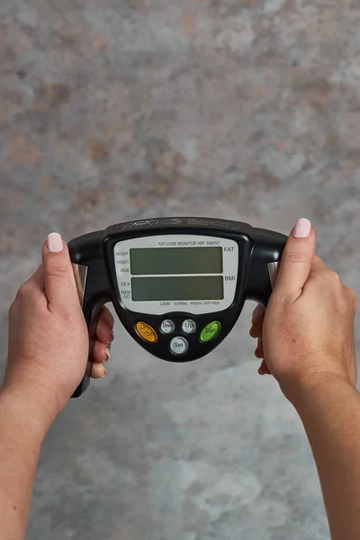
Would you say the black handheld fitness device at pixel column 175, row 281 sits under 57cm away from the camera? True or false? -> false
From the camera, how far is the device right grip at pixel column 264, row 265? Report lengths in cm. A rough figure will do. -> about 86cm
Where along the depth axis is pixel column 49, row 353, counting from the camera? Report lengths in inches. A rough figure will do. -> about 34in
